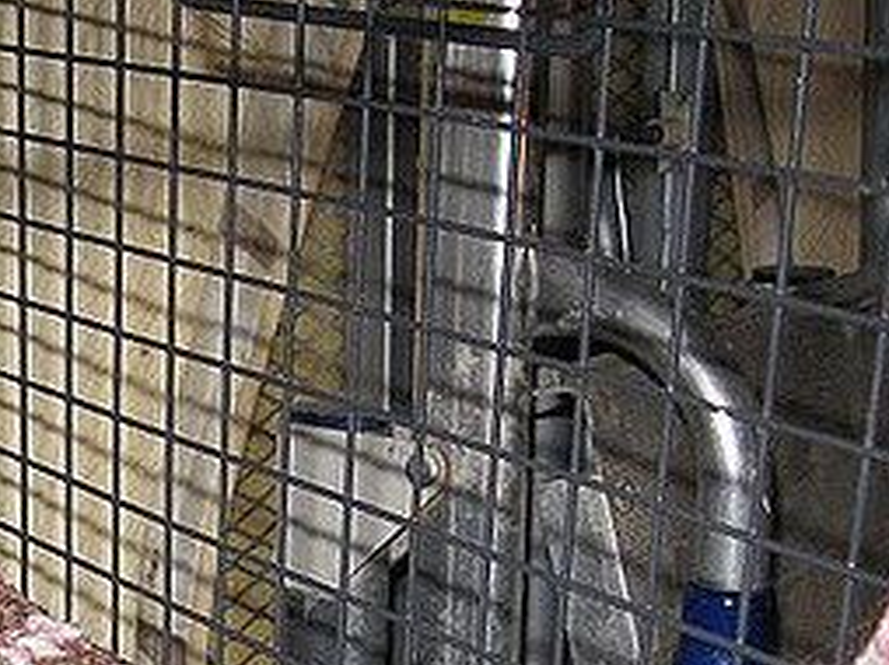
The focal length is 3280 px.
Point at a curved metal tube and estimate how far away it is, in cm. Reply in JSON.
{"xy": [705, 418], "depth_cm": 93.4}
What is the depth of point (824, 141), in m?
1.206
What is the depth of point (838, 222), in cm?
123.7
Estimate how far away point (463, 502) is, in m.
0.998
